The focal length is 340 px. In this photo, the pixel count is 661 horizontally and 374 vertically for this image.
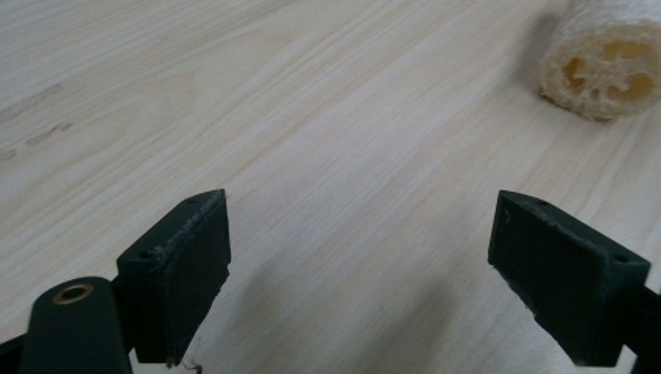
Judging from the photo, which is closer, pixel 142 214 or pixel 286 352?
pixel 286 352

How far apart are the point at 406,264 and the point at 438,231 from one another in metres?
0.019

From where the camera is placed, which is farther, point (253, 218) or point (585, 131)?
point (585, 131)

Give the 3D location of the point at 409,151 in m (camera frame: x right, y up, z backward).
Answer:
(0.034, 0.015, -0.145)

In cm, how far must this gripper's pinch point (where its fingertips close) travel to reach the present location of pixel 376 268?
2.4

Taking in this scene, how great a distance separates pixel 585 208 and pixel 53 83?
0.244m

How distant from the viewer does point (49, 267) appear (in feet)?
0.392

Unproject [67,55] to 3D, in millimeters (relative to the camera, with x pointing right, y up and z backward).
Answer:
(-136, 68, -173)

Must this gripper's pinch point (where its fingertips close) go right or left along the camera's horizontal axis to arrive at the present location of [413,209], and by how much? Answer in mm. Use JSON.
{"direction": "right", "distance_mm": 23}

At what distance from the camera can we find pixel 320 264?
0.121m

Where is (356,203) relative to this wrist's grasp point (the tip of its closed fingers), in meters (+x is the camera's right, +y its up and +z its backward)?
(0.000, 0.001, -0.019)

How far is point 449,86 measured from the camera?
164 millimetres

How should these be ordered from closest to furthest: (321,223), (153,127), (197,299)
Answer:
(197,299) < (321,223) < (153,127)

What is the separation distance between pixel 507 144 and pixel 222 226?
0.125 meters

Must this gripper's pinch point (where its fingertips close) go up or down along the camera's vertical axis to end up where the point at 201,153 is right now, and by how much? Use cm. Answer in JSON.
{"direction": "up", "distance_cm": 2.2}

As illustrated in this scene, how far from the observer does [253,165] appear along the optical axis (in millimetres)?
141

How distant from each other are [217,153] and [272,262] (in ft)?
0.178

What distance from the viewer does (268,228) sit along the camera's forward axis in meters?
0.127

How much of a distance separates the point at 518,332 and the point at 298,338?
0.236 ft

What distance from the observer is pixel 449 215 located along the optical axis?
13.0 cm

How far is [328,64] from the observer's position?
0.561 ft

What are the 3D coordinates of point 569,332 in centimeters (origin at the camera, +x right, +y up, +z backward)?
(4.9, -3.0, -6.8)

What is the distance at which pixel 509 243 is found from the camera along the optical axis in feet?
0.282

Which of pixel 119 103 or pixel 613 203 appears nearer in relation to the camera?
pixel 613 203

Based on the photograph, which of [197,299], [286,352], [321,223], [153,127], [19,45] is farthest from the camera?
[19,45]

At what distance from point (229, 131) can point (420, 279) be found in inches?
3.92

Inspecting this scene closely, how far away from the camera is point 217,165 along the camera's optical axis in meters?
0.141
